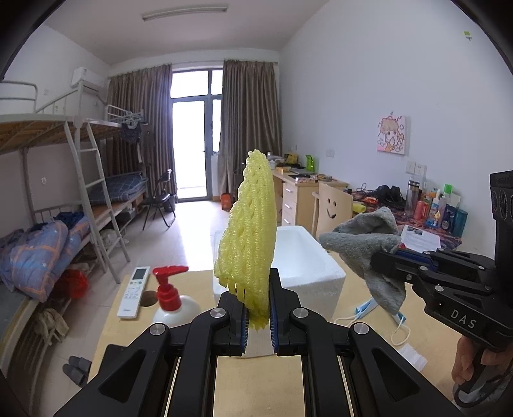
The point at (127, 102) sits 2.534 metres from the camera.
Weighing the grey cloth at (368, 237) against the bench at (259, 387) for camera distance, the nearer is the grey cloth.
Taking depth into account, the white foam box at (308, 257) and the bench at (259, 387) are 0.236 metres apart.
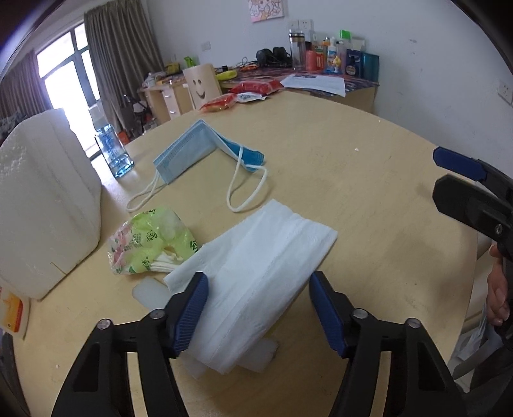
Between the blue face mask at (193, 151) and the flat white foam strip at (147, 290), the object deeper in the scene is the blue face mask.
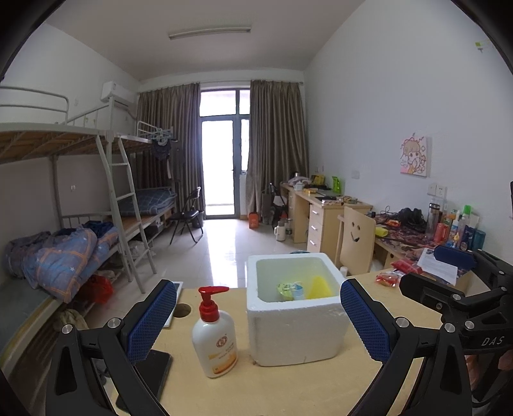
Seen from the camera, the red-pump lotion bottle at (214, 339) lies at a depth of 0.249 metres.
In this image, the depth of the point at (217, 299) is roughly 0.514 metres.
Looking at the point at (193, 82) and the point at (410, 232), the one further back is the point at (193, 82).
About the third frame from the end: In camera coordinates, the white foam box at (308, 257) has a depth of 0.328 metres.
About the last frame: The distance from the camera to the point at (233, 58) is 2.615 metres.
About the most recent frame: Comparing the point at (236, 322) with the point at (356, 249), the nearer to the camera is the point at (236, 322).
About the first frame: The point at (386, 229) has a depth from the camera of 0.149 metres.
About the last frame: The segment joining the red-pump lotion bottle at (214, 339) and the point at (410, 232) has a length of 1.261 metres.
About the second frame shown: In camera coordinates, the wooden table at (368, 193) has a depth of 0.172 metres.
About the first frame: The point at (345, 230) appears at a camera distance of 0.177 metres.
